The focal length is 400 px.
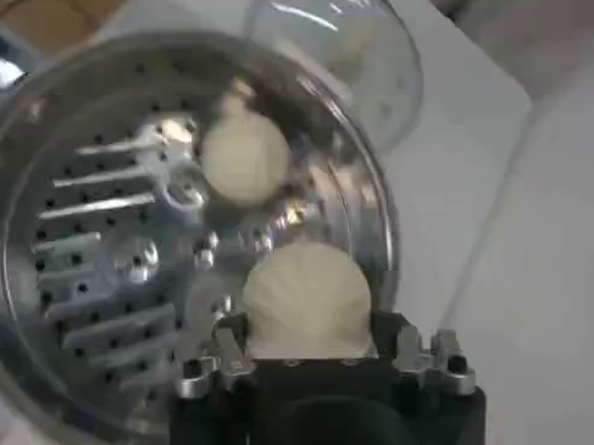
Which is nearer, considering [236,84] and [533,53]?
[236,84]

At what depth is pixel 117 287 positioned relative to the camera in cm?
30.5

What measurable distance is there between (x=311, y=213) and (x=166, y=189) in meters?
0.13

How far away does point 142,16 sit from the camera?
1.664 ft

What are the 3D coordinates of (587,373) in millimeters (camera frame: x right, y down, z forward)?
(264, 137, 358)

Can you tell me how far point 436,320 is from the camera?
0.56 metres

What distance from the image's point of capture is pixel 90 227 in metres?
0.31

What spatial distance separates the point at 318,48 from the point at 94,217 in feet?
1.37

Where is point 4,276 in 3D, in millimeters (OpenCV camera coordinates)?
(-208, 38, 276)

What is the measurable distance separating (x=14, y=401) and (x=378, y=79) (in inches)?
21.79

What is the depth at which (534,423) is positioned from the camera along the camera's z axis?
373 mm

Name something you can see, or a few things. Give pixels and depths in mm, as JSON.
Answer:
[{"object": "small round cream-white bun", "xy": [307, 300], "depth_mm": 183}]

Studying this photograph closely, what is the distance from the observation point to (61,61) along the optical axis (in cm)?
25.4

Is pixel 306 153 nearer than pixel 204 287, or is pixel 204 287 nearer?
pixel 204 287

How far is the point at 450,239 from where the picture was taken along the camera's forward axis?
0.60m

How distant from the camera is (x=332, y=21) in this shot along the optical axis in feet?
1.97

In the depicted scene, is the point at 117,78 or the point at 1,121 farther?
the point at 117,78

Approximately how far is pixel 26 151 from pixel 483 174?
61.2 cm
